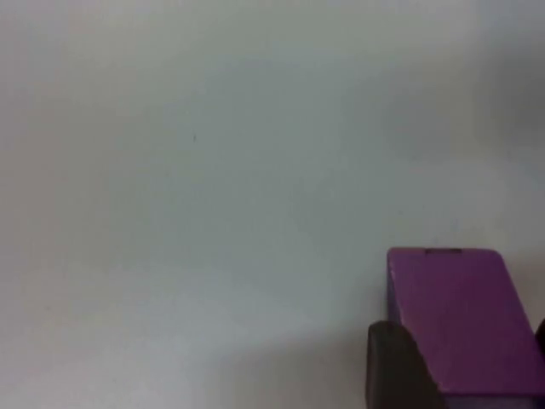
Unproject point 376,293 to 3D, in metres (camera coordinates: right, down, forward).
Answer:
(0.027, 0.019, 0.133)

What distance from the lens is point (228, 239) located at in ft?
0.446

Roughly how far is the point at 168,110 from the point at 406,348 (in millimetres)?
85

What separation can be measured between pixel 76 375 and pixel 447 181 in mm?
108

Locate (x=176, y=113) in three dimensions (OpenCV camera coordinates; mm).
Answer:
(-25, -28, 138)

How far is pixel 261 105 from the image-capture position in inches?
5.40

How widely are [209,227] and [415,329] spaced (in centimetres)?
5.7

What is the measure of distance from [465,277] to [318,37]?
2.81 inches

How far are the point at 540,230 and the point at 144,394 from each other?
0.359 feet

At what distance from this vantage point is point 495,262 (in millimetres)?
126

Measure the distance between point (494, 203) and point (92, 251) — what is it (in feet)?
0.344

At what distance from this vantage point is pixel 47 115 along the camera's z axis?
140mm

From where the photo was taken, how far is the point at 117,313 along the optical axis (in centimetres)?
13.7

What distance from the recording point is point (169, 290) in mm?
136

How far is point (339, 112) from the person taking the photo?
13.6cm

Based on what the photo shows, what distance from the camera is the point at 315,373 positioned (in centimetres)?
13.3

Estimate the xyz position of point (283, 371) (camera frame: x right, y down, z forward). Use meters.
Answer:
(0.003, 0.039, 0.134)

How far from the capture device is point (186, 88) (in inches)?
5.46
